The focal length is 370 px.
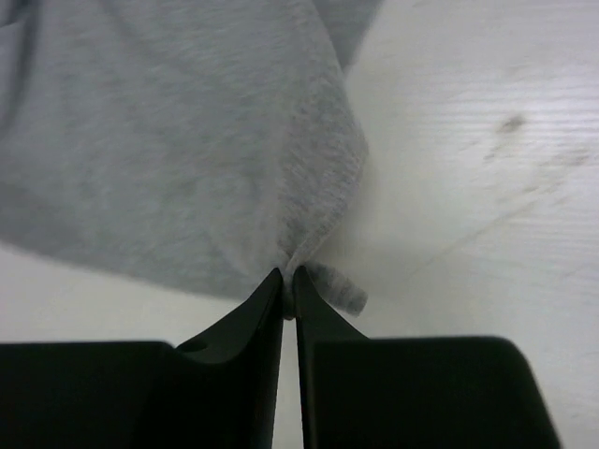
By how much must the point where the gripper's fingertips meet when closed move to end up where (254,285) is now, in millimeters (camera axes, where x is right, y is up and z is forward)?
(-24, -16, 78)

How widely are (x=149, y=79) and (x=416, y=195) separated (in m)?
0.190

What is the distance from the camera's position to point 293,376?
22.6 cm

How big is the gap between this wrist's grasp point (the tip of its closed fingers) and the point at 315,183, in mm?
65

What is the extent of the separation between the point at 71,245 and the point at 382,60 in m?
0.256

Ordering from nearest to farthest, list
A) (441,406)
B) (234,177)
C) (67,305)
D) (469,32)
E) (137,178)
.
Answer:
(441,406)
(469,32)
(234,177)
(137,178)
(67,305)

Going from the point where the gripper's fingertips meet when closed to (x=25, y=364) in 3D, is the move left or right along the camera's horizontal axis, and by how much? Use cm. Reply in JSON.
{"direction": "left", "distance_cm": 2.0}

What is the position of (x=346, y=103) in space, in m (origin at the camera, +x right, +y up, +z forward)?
(0.025, 0.068, 0.201)

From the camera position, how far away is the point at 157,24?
240 millimetres

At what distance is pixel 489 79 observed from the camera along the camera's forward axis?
0.179m

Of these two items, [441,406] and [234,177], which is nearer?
[441,406]

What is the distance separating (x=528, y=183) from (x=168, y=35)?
230mm

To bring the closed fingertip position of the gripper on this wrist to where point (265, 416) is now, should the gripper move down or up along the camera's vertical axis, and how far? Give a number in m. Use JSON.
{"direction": "down", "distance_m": 0.025}

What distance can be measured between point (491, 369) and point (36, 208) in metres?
0.343

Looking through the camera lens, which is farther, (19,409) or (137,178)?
(137,178)

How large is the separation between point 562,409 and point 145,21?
329 millimetres

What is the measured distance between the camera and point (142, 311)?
263mm

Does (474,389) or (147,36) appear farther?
(147,36)

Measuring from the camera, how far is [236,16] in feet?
0.727

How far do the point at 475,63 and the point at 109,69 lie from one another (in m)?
0.235

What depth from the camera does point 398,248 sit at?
0.652 feet

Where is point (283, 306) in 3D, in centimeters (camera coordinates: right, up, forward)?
(-0.7, -3.1, 14.4)

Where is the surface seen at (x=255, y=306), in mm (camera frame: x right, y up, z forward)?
(-13, -22, 102)

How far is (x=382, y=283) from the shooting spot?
20.3cm

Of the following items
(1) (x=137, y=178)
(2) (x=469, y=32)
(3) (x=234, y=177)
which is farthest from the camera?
(1) (x=137, y=178)

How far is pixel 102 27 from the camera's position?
25.5 cm

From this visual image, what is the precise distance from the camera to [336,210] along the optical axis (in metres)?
0.194
